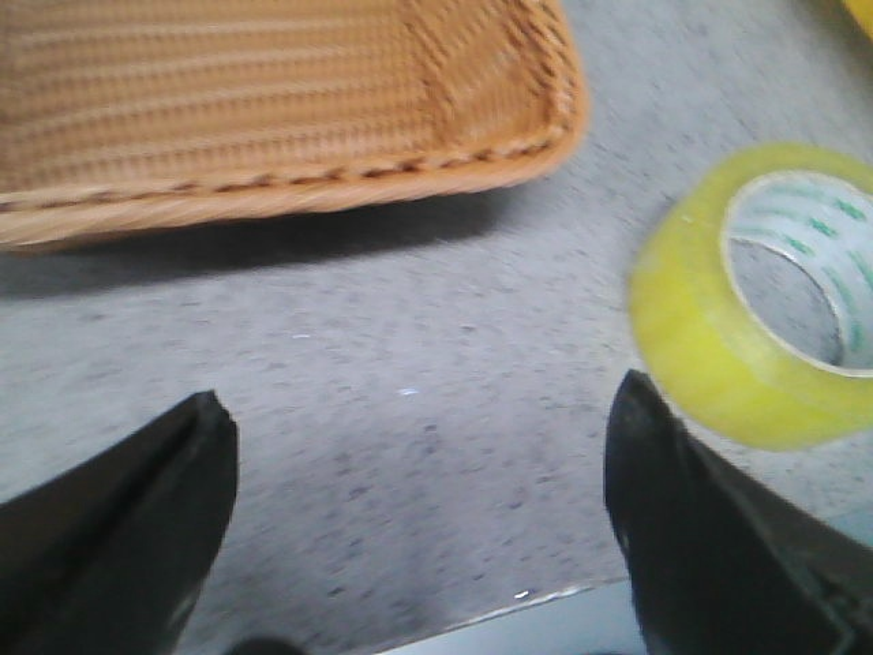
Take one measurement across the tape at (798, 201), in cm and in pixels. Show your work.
Real span ≈ 11.0 cm
Edge pixels: (751, 150), (751, 444)
Apparent span = 444 - 150 = 294 px
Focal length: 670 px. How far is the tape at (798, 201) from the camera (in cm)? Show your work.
Distance = focal length · real span / apparent span = 670 · 11.0 / 294 = 25.1 cm
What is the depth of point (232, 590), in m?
0.210
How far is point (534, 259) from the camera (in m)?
0.278
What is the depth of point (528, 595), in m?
0.222
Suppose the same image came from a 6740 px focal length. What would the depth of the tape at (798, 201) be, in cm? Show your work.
Distance = focal length · real span / apparent span = 6740 · 11.0 / 294 = 252.2 cm
